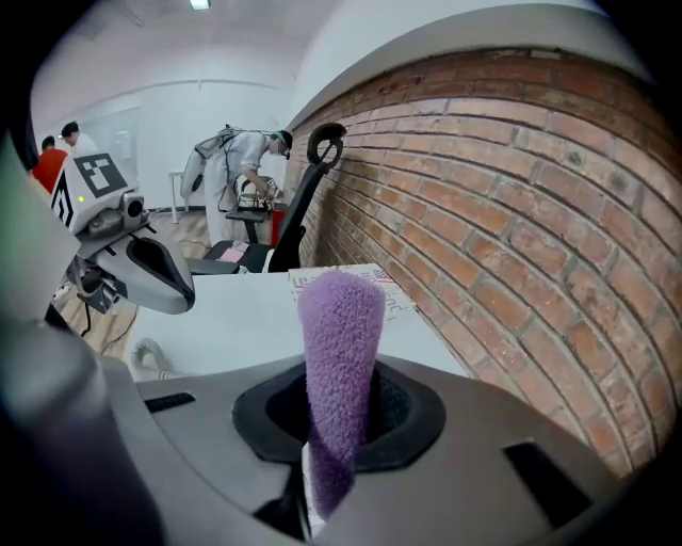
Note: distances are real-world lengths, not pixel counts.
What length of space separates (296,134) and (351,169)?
1808 mm

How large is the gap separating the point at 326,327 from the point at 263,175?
309.1 centimetres

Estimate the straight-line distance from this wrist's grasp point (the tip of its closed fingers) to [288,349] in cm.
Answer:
16.7

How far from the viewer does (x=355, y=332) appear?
71 mm

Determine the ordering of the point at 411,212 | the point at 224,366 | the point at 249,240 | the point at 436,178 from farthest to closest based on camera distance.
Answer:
the point at 249,240
the point at 411,212
the point at 436,178
the point at 224,366

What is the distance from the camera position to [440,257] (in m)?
0.34

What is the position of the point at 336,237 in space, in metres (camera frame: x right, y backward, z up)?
(-0.030, -0.786, 0.170)

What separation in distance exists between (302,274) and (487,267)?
37.6 centimetres

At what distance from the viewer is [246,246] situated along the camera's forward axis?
918 millimetres

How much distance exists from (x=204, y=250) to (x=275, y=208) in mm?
984

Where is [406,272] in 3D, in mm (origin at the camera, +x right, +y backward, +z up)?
(176, -425, -3)

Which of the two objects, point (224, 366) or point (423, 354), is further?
point (423, 354)

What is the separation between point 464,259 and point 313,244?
924 mm

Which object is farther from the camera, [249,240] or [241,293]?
[249,240]

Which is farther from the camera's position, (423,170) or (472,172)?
(423,170)

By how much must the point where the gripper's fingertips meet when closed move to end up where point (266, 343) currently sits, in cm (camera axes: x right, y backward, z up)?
(-11.4, -12.5, -6.3)

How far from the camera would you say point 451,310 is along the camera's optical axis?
12.34 inches

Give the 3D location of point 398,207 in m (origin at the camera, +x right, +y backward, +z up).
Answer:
(0.163, -0.438, 0.187)

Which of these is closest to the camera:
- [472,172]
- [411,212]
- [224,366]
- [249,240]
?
[224,366]

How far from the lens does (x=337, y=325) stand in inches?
2.78

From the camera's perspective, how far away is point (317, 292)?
0.08m

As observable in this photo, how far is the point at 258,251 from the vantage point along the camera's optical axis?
929 millimetres

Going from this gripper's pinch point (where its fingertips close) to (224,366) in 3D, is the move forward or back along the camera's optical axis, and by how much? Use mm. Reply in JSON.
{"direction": "forward", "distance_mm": 73}

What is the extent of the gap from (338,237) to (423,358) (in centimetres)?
61.7

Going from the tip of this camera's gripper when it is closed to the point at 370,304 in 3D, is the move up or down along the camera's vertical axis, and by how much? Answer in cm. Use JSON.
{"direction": "up", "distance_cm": 3.7}

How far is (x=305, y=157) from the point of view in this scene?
1.30 m

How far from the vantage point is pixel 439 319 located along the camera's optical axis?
0.34 metres
